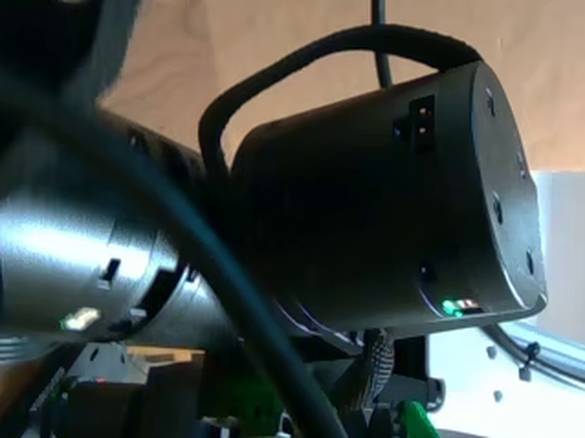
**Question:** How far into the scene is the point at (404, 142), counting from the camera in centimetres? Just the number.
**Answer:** 13.1

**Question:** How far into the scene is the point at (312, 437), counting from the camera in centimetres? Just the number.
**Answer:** 7.4

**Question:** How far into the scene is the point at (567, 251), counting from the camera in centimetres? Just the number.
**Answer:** 393.6

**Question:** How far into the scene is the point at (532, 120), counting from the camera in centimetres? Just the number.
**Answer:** 86.1

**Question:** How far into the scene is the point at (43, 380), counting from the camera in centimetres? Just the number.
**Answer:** 48.9

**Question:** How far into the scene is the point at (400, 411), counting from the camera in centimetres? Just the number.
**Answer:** 8.5

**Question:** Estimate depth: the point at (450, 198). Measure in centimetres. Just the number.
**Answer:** 12.4

